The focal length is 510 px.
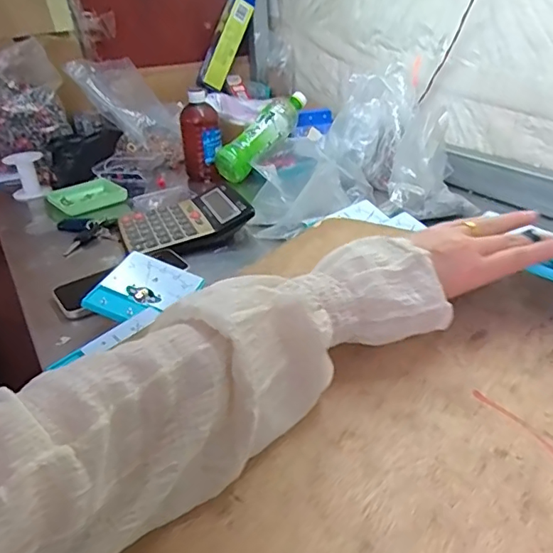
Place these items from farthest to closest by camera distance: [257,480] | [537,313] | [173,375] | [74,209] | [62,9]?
1. [62,9]
2. [74,209]
3. [537,313]
4. [257,480]
5. [173,375]

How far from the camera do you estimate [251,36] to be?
1254 mm

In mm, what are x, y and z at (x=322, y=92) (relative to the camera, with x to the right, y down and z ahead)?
(108, -436, 1217)

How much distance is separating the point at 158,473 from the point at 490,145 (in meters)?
0.790

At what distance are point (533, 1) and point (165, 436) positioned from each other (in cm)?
76.7

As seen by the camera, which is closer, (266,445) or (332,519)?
(332,519)

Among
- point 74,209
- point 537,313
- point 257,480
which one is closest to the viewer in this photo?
point 257,480

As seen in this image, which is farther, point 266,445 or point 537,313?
point 537,313

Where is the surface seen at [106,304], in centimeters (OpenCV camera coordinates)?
(-18.2, 3.0, 55.1)

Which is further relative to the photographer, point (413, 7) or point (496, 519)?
point (413, 7)

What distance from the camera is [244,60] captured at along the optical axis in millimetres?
1284

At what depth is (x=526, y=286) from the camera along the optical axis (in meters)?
0.495

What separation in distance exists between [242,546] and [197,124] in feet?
2.685

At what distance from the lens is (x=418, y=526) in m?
0.286

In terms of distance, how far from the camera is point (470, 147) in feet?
2.916

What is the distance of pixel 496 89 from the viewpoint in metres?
0.799

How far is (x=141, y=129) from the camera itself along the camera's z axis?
1.070 m

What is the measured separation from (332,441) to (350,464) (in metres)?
0.021

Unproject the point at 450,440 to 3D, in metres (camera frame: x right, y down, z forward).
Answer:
(0.114, 0.107, 0.338)

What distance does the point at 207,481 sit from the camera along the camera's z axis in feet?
0.986

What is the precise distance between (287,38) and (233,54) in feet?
0.444

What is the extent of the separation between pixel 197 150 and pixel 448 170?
1.497 ft

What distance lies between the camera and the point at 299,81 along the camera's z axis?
1241 millimetres
